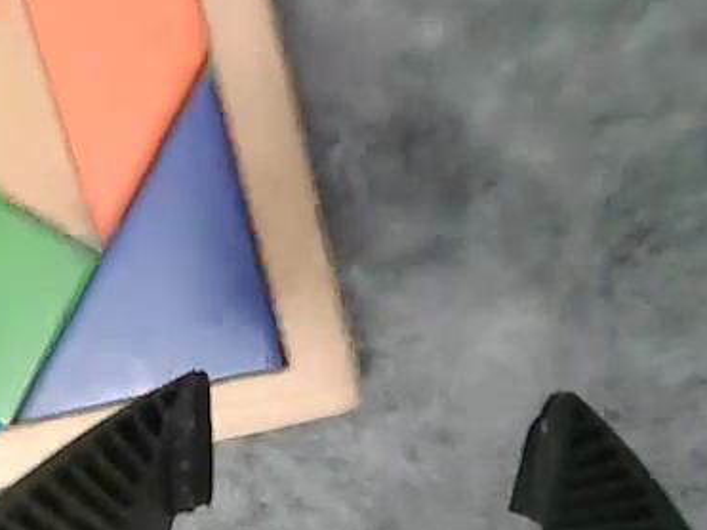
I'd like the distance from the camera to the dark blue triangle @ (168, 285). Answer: 15 centimetres
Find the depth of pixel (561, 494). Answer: 11 centimetres
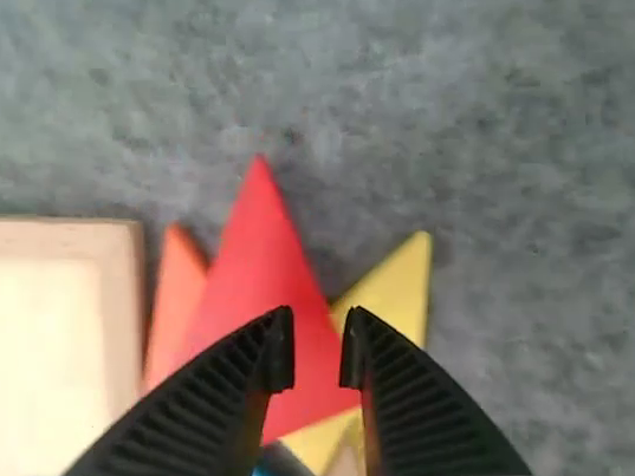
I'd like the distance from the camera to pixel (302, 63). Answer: 14 centimetres
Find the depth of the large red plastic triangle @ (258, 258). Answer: 15 centimetres
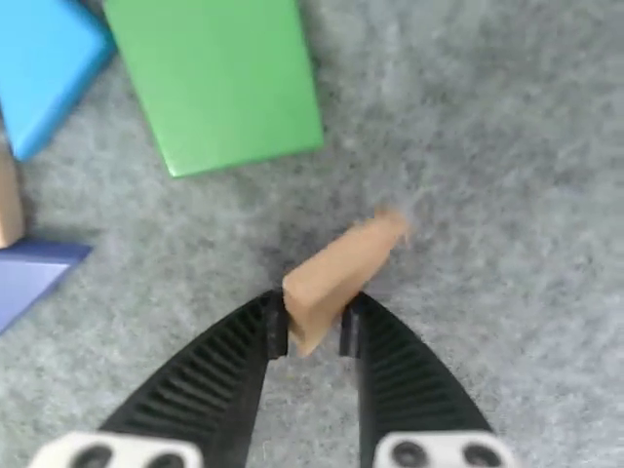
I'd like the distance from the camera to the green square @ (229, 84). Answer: 9 centimetres
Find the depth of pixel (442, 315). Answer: 12 centimetres
